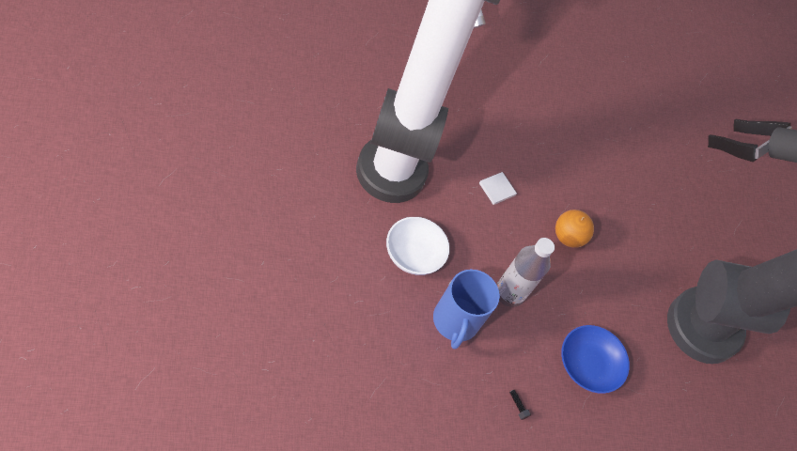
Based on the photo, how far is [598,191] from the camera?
1.822 metres

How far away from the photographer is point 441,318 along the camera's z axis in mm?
1570

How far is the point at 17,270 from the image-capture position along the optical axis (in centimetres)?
149.0

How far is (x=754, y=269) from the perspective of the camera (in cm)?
151.1

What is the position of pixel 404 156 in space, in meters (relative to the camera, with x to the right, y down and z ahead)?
(0.011, -0.122, 1.616)

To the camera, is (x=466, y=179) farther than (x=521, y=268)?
Yes

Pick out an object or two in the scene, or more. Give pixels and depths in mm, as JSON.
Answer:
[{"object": "bottle", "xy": [525, 272], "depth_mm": 1544}, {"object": "mug", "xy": [472, 300], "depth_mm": 1623}]

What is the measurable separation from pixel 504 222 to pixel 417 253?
0.628 feet

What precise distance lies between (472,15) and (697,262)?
750 millimetres

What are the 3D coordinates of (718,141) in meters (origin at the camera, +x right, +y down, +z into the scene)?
(0.607, -0.160, 1.738)

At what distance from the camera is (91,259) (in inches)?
60.06

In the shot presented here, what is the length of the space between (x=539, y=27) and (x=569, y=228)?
1.762ft

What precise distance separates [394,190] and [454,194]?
0.132m

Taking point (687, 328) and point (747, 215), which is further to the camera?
point (747, 215)

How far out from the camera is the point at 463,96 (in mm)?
1865

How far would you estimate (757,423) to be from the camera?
5.402 ft

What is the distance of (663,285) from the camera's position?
1.747m
